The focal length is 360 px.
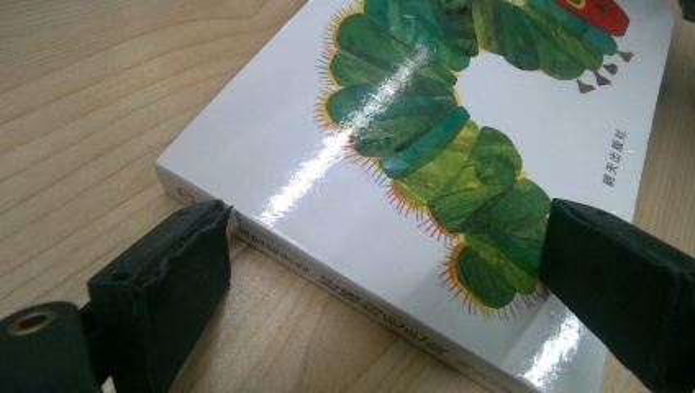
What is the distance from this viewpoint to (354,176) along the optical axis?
9.5cm

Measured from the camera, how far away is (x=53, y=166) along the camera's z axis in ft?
0.336

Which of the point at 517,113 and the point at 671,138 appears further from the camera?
the point at 671,138

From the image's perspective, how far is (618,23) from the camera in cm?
16.5

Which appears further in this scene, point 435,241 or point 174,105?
point 174,105

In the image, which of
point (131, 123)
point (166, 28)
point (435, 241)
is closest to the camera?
point (435, 241)

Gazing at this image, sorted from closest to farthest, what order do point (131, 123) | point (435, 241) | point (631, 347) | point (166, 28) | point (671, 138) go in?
point (631, 347)
point (435, 241)
point (131, 123)
point (166, 28)
point (671, 138)

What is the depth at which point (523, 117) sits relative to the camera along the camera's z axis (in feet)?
0.393

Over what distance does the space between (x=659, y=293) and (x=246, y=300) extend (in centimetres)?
9.0

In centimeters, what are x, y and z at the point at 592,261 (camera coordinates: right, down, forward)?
(5.3, 1.4, 7.6)

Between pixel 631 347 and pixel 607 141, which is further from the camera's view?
pixel 607 141

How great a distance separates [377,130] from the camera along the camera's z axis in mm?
103

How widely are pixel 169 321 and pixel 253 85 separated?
66 millimetres

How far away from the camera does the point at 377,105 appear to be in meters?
0.106

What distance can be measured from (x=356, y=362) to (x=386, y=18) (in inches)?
4.44

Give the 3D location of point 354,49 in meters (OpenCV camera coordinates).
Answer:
(0.003, -0.047, 0.115)

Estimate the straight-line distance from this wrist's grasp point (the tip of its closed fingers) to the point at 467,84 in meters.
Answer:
0.054

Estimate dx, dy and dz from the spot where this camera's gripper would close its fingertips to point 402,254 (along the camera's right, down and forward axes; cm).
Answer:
(0.5, 1.0, -1.3)

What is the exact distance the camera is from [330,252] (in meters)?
0.096

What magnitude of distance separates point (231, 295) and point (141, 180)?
0.045m

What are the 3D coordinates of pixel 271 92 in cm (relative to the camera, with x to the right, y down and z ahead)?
(-2.2, -3.0, 10.1)

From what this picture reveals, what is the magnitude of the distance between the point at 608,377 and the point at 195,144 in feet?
0.449

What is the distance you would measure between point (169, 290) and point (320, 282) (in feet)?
0.157

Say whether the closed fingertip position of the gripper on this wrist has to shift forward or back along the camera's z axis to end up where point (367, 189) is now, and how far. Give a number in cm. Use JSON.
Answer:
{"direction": "back", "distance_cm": 1.8}

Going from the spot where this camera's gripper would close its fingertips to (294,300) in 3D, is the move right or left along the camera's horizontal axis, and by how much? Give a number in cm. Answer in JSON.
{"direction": "left", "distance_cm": 2.6}

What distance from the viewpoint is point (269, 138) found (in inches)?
3.75

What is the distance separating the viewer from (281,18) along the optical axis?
165mm
